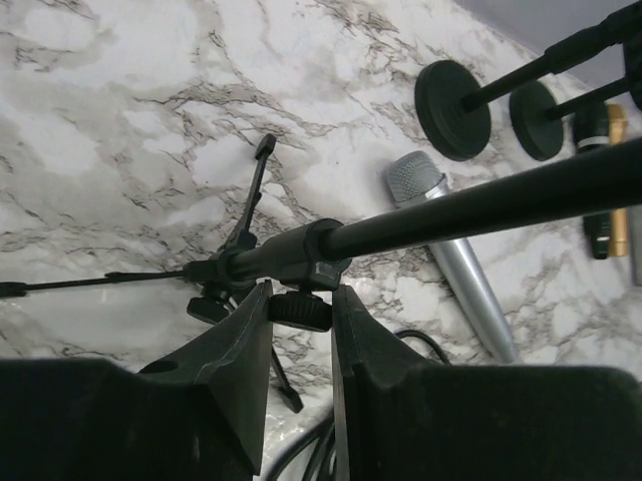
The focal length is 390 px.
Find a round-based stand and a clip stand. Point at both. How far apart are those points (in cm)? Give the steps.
Round-based stand: at (457, 132), depth ≈ 40.8 cm
Clip stand: at (451, 100), depth ≈ 40.5 cm
Difference in the image plane ≈ 3.3 cm
Depth difference = 40.8 − 40.5 = 0.3 cm
Straight-line distance = √(difference in the image plane² + depth difference²) = √(3.3² + 0.3²) = 3.3 cm
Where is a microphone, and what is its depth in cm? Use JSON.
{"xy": [415, 182], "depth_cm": 32.8}
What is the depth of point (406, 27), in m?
0.409
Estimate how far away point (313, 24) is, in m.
0.341
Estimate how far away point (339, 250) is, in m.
0.119
